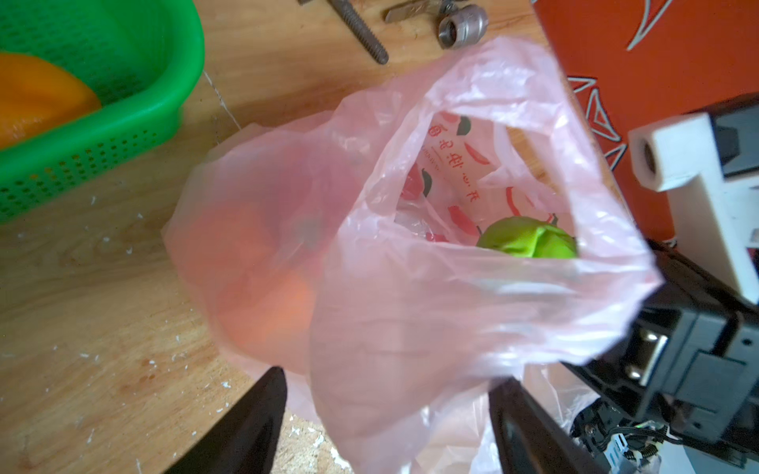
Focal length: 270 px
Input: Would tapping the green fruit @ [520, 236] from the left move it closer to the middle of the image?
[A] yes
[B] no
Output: B
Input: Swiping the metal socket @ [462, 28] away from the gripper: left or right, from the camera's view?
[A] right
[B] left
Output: A
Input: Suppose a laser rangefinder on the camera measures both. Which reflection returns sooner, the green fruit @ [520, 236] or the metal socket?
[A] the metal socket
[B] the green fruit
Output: B
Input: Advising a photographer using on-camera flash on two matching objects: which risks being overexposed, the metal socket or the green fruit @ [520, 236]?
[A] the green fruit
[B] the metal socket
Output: A
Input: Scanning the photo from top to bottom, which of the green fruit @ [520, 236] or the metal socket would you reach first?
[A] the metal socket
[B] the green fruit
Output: A
